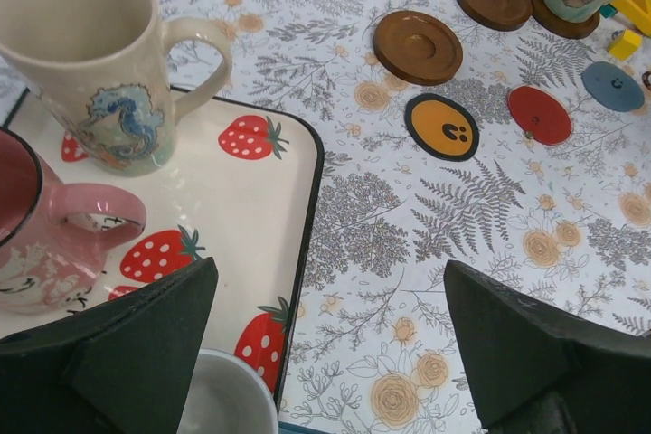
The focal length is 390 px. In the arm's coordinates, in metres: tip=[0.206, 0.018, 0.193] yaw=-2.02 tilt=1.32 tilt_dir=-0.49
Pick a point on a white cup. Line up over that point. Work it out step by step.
White cup: pixel (230, 407)
Where the gripper would land: (294, 341)
Gap right in the image ≈ -0.044 m
Gap up in the image ≈ -0.049 m
Image right, in the arm's axes = (cos(yaw), sin(yaw)) = (cos(-2.02), sin(-2.02)) = (-0.434, -0.901)
Image up, in the arm's axes = (-sin(yaw), cos(yaw)) = (0.901, -0.434)
Move = gap right × image right + gap up × image up = -0.044 × (-0.434, -0.901) + (-0.049) × (0.901, -0.434) = (-0.025, 0.061) m
Target = tip + move = (0.206, 0.018) + (-0.025, 0.061) = (0.181, 0.079) m
Distance to move = √((-0.025)² + 0.061²) = 0.066 m
Lined up before the move (within 0.02 m)? 0.066 ≥ 0.02, so no
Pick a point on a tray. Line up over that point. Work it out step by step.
Tray: pixel (230, 202)
Where the gripper would land: (294, 341)
Gap right in the image ≈ -0.064 m
Gap up in the image ≈ 0.115 m
Image right, in the arm's axes = (cos(yaw), sin(yaw)) = (cos(-2.02), sin(-2.02)) = (-0.434, -0.901)
Image up, in the arm's axes = (-sin(yaw), cos(yaw)) = (0.901, -0.434)
Move = gap right × image right + gap up × image up = -0.064 × (-0.434, -0.901) + 0.115 × (0.901, -0.434) = (0.131, 0.008) m
Target = tip + move = (0.206, 0.018) + (0.131, 0.008) = (0.337, 0.026) m
Distance to move = √(0.131² + 0.008²) = 0.131 m
Lined up before the move (within 0.02 m)? 0.131 ≥ 0.02, so no
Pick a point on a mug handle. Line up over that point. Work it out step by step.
Mug handle: pixel (184, 29)
Where the gripper would land: (294, 341)
Gap right in the image ≈ -0.090 m
Gap up in the image ≈ 0.173 m
Image right, in the arm's axes = (cos(yaw), sin(yaw)) = (cos(-2.02), sin(-2.02)) = (-0.434, -0.901)
Image up, in the arm's axes = (-sin(yaw), cos(yaw)) = (0.901, -0.434)
Move = gap right × image right + gap up × image up = -0.090 × (-0.434, -0.901) + 0.173 × (0.901, -0.434) = (0.195, 0.006) m
Target = tip + move = (0.206, 0.018) + (0.195, 0.006) = (0.401, 0.024) m
Distance to move = √(0.195² + 0.006²) = 0.195 m
Lined up before the move (within 0.02 m)? 0.195 ≥ 0.02, so no
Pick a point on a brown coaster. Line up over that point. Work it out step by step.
Brown coaster: pixel (416, 44)
Where the gripper would land: (294, 341)
Gap right in the image ≈ 0.126 m
Gap up in the image ≈ 0.344 m
Image right, in the arm's axes = (cos(yaw), sin(yaw)) = (cos(-2.02), sin(-2.02)) = (-0.434, -0.901)
Image up, in the arm's axes = (-sin(yaw), cos(yaw)) = (0.901, -0.434)
Move = gap right × image right + gap up × image up = 0.126 × (-0.434, -0.901) + 0.344 × (0.901, -0.434) = (0.255, -0.263) m
Target = tip + move = (0.206, 0.018) + (0.255, -0.263) = (0.461, -0.245) m
Distance to move = √(0.255² + (-0.263)²) = 0.366 m
Lined up before the move (within 0.02 m)? 0.366 ≥ 0.02, so no
